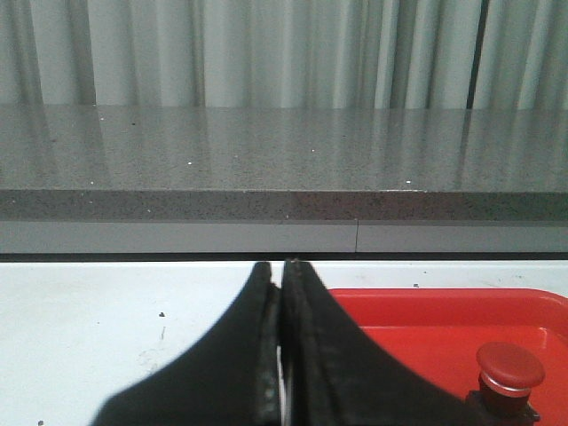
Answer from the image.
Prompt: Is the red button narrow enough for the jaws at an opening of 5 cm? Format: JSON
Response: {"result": true}

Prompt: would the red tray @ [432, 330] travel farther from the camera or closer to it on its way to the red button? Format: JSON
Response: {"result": "closer"}

